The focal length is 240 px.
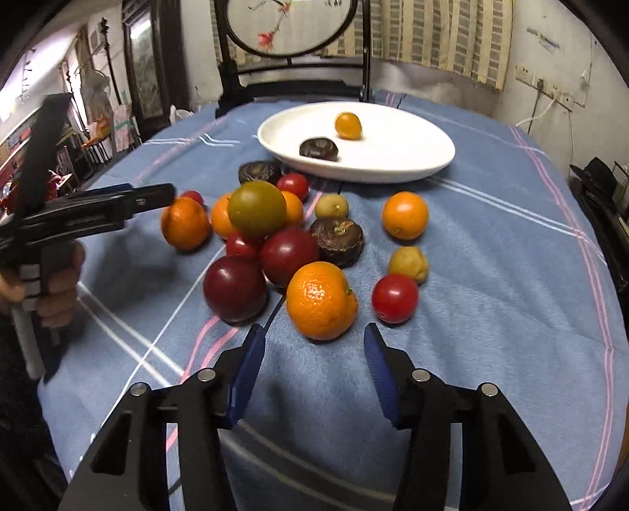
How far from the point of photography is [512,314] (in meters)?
0.136

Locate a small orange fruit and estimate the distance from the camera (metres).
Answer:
[348, 125], 0.284 metres

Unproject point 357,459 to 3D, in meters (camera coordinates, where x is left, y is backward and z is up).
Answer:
(-0.022, -0.096, -0.100)

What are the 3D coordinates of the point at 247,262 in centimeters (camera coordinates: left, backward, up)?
(4.1, -14.1, 0.3)

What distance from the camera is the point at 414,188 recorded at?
0.235m

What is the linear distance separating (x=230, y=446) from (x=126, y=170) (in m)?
0.502

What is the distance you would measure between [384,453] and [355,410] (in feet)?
0.100

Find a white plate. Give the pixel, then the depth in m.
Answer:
[354,175], 0.206 m

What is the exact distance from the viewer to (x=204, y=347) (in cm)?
13.8

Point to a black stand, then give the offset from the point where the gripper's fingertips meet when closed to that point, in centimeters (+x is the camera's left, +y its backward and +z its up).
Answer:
(295, 89), offset (4.8, -30.4, 43.4)

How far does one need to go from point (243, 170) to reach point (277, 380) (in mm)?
208

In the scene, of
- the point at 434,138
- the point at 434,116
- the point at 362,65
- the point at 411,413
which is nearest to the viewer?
the point at 411,413

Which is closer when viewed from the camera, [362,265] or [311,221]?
[362,265]

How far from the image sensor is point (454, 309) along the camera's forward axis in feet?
0.478

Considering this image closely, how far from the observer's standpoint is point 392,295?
0.431ft

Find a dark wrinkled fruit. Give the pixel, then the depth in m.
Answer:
(318, 149), 0.242 m

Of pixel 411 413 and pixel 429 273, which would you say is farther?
pixel 429 273

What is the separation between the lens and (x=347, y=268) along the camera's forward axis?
0.571ft

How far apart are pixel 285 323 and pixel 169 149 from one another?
0.425 meters

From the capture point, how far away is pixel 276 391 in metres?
0.122

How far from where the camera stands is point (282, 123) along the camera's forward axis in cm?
31.5
